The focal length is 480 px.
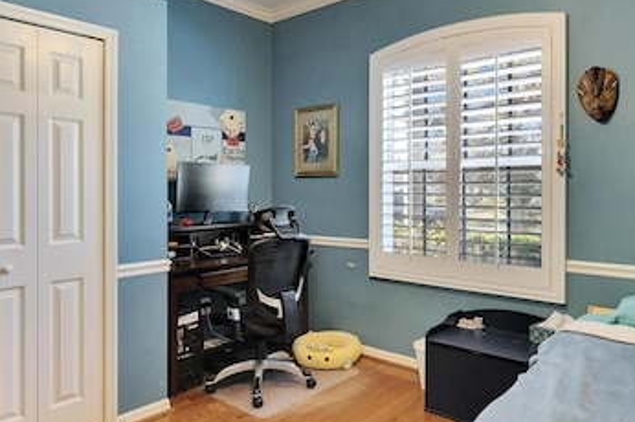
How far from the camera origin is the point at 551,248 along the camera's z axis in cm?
258

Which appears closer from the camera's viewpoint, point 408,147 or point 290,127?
point 408,147

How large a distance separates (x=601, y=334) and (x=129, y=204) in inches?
94.1

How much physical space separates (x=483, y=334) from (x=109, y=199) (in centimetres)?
217

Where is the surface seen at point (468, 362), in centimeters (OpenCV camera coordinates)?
(82, 80, 253)

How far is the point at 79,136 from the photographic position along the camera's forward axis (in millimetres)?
2498

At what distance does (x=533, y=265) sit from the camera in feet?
8.74

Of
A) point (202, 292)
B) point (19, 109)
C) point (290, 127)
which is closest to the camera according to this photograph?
point (19, 109)

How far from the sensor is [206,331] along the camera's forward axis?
130 inches

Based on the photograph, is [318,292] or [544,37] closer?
[544,37]

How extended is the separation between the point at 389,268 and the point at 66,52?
7.62 ft

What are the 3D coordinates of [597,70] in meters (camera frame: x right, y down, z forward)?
(1.51, -0.76, 2.37)

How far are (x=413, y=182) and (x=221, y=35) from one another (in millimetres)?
1970

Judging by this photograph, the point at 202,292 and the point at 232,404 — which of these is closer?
the point at 232,404

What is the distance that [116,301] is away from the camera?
264 centimetres

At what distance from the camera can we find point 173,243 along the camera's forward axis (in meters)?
3.13

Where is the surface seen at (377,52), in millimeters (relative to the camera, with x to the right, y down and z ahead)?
(456, -1176, 3401)

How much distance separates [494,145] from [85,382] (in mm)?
2552

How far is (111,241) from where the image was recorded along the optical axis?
2604mm

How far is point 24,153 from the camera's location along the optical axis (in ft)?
7.65

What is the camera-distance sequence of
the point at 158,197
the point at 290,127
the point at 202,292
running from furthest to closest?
the point at 290,127 → the point at 202,292 → the point at 158,197

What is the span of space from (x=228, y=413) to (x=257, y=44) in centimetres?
287

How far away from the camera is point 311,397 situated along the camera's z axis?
2957mm
